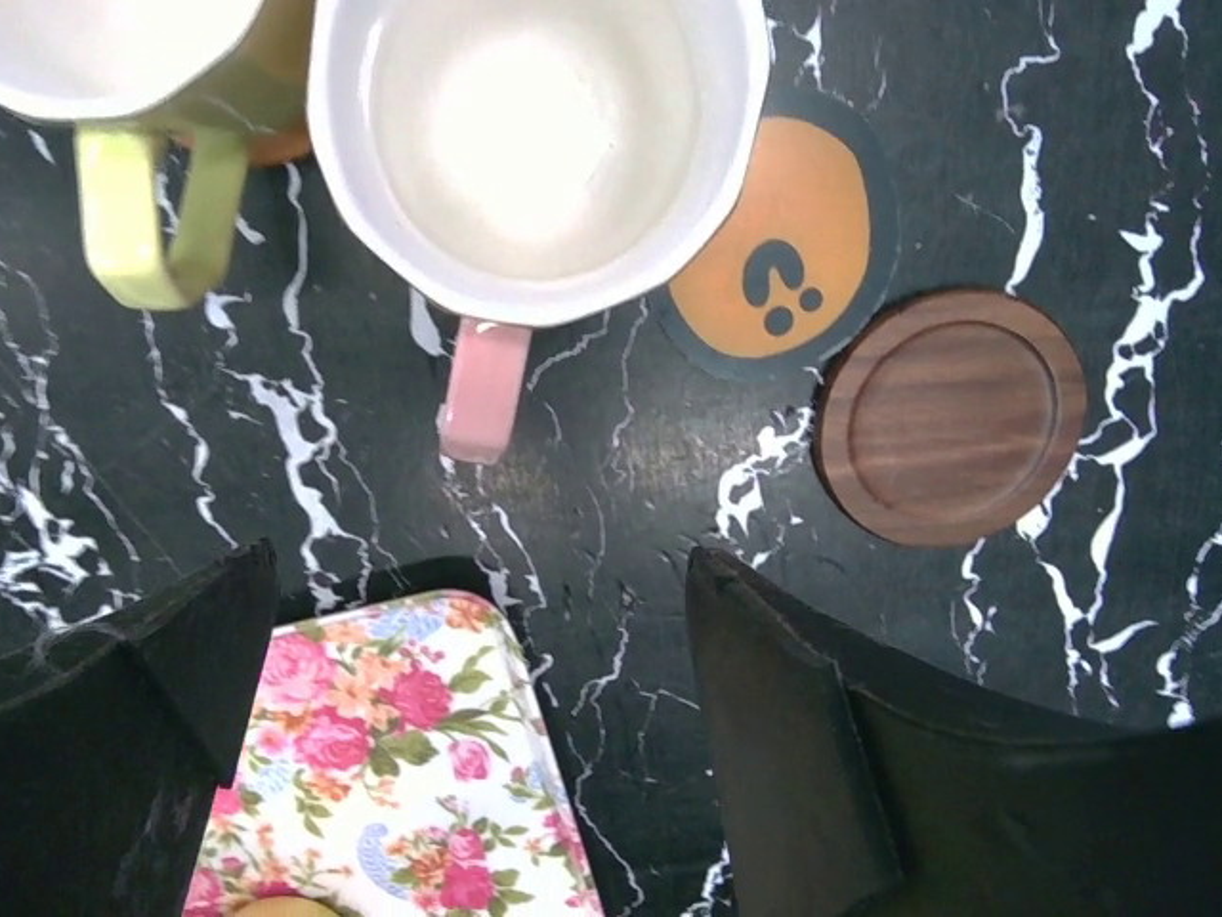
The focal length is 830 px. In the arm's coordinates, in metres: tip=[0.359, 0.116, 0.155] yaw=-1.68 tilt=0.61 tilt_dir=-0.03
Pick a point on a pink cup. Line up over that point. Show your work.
Pink cup: pixel (531, 128)
Going straight down, the gripper lands at: (513, 409)
Gap right in the image ≈ 0.010 m
Gap up in the image ≈ 0.077 m
Image right, in the arm's axes = (cos(yaw), sin(yaw)) = (cos(-1.68), sin(-1.68)) = (-0.109, -0.994)
Image up, in the arm's axes = (-sin(yaw), cos(yaw)) = (0.994, -0.109)
Move = gap right × image right + gap up × image up = 0.010 × (-0.109, -0.994) + 0.077 × (0.994, -0.109) = (0.075, -0.018) m
New position = tip + move = (0.359, 0.116) + (0.075, -0.018) = (0.434, 0.098) m
Length of the move = √(0.075² + (-0.018)²) = 0.077 m
Lined up before moving (within 0.02 m)? 0.077 ≥ 0.02, so no
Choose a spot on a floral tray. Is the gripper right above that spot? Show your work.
Floral tray: pixel (390, 812)
Going straight down, the gripper lands at: (513, 409)
Gap right in the image ≈ -0.050 m
Gap up in the image ≈ -0.166 m
Image right, in the arm's axes = (cos(yaw), sin(yaw)) = (cos(-1.68), sin(-1.68)) = (-0.109, -0.994)
Image up, in the arm's axes = (-sin(yaw), cos(yaw)) = (0.994, -0.109)
Move = gap right × image right + gap up × image up = -0.050 × (-0.109, -0.994) + (-0.166) × (0.994, -0.109) = (-0.160, 0.068) m
New position = tip + move = (0.359, 0.116) + (-0.160, 0.068) = (0.199, 0.184) m
Length of the move = √((-0.160)² + 0.068²) = 0.174 m
Lined up (within 0.02 m)? 0.174 ≥ 0.02, so no
